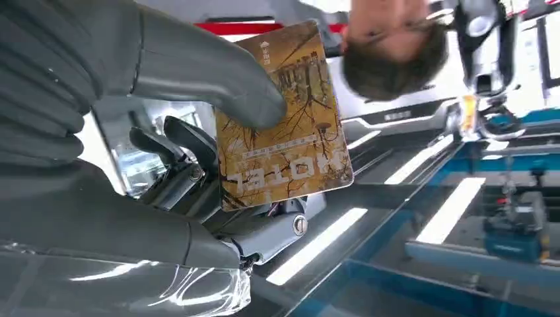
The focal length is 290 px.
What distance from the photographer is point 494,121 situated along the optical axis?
1.63 m

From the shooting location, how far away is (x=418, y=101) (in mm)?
6996
